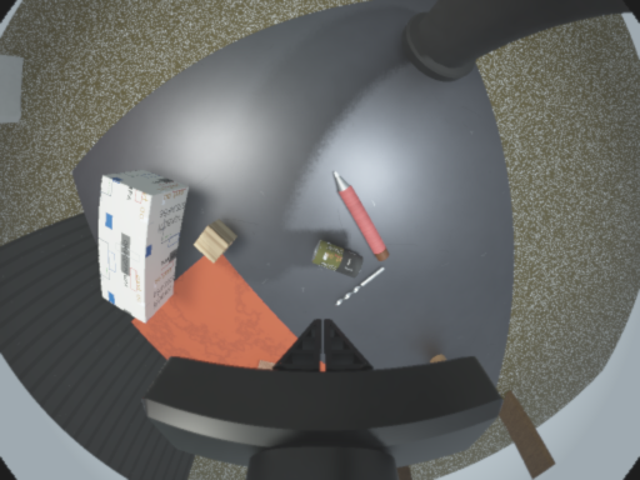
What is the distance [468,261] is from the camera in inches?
10.83

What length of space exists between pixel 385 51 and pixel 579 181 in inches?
63.22

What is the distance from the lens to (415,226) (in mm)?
261

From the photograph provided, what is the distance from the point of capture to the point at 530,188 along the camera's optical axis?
0.830 metres

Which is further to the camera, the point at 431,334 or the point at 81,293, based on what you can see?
the point at 81,293

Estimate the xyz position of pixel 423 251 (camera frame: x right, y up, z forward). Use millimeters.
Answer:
(124, -14, 270)

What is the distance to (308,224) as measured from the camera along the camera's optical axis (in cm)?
26.0

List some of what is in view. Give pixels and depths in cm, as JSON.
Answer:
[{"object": "marker", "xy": [361, 219], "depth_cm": 24.3}, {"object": "box", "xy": [139, 239], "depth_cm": 18.9}, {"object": "battery", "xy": [338, 259], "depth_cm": 24.6}, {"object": "cube", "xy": [215, 240], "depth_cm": 23.5}]

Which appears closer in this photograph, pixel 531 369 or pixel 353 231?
pixel 353 231

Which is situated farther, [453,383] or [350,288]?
[350,288]

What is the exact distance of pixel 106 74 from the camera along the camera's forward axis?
0.644 meters

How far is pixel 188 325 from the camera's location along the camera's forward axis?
0.308 metres

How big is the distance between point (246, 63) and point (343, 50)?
0.342 ft

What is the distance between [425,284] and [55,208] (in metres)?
1.931

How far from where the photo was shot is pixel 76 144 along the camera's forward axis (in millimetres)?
745

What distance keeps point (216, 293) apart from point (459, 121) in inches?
14.39

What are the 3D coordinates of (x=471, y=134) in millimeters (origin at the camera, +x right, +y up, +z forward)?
(179, 124, 225)

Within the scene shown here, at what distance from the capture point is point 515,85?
26.72 inches
